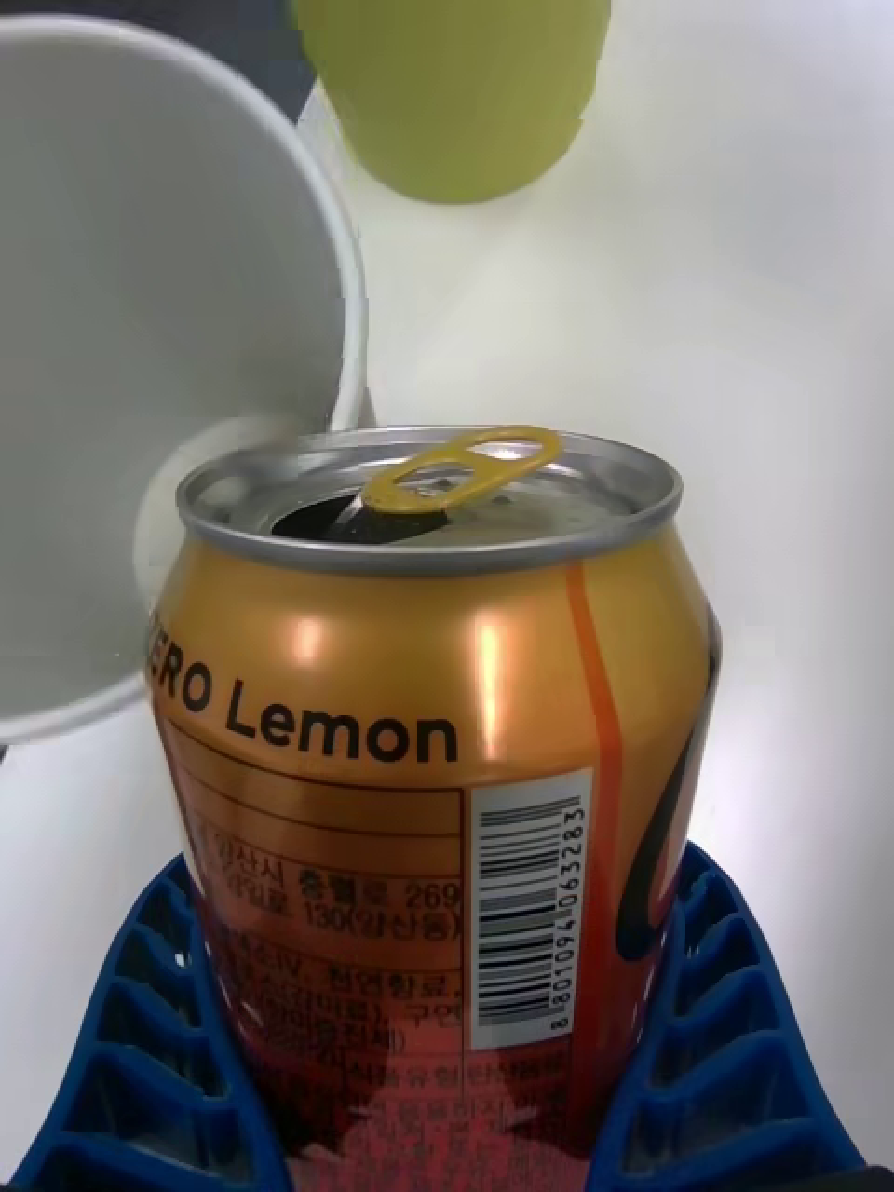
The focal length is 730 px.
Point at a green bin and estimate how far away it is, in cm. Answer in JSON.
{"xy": [453, 84], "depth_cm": 34.8}
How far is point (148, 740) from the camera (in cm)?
40.9
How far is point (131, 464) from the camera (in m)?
0.396
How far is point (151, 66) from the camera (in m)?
0.215
